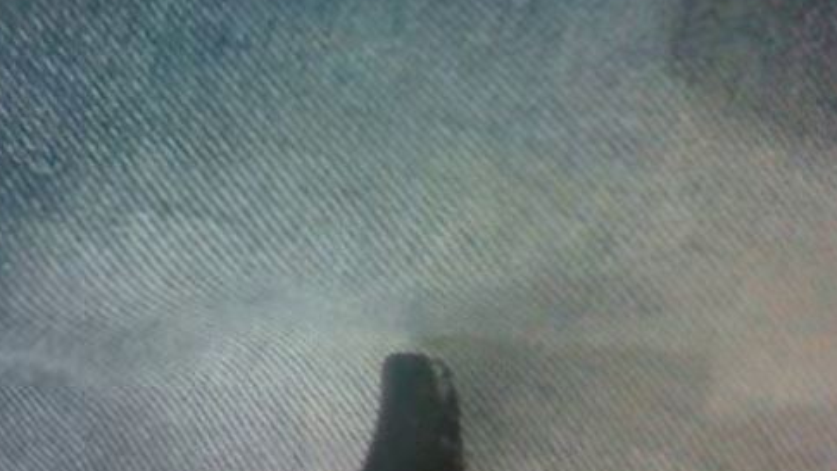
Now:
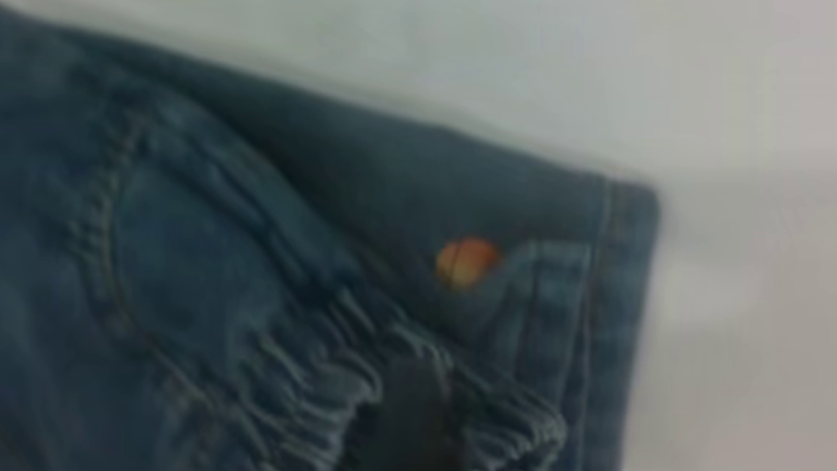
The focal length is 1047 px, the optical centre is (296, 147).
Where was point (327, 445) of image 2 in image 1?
out of view
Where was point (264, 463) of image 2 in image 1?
out of view
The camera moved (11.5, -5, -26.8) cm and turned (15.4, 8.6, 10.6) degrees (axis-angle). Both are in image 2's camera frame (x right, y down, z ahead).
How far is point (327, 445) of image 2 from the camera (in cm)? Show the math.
Same point in image 1: out of view, so can't triangulate
Depth by eye ~ 36.1 cm
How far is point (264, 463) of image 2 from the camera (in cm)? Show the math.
Same point in image 1: out of view, so can't triangulate
Depth by eye ~ 36.4 cm
